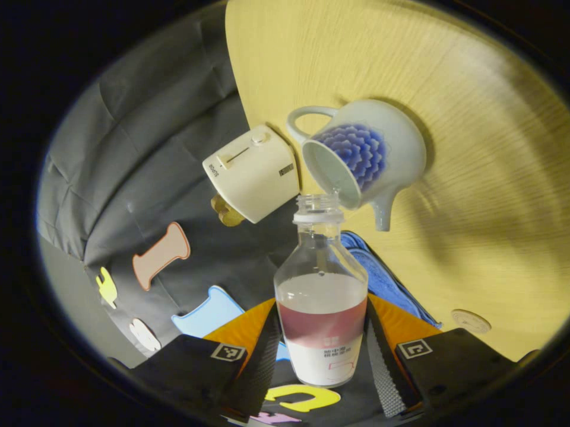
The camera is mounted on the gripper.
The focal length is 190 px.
If I'm looking through this camera, how far away is the surface at [354, 302]? Answer in a sentence. -> The depth at the surface at [354, 302] is 9.5 cm.
how far the surface at [448, 246] from the surface at [354, 302]
Answer in a sentence. -> The distance from the surface at [448, 246] to the surface at [354, 302] is 15.0 cm.
Can you tell how far the surface at [198, 238] is from the camera? Answer in a sentence. -> In camera coordinates, the surface at [198, 238] has a depth of 54.8 cm.
How far are the surface at [343, 279] and the surface at [222, 128] from each other? Answer in a sentence. -> distance from the surface at [343, 279] to the surface at [222, 128] is roughly 52.3 cm
I want to know how far the surface at [343, 279] is from the camera. Answer in a sentence. -> Along the camera's viewing axis, the surface at [343, 279] is 9.9 cm out.
How far is the surface at [348, 273] from where the picture was taken? Answer in a sentence. -> Seen from the camera, the surface at [348, 273] lies at a depth of 10.2 cm.
How far are the surface at [198, 238] and the surface at [237, 167] from each other? Answer in a sentence. -> The straight-line distance between the surface at [198, 238] and the surface at [237, 167] is 34.1 cm.
What distance is the surface at [448, 246] from the camera at? Answer in a sentence. -> The surface at [448, 246] lies at roughly 14.8 cm from the camera.
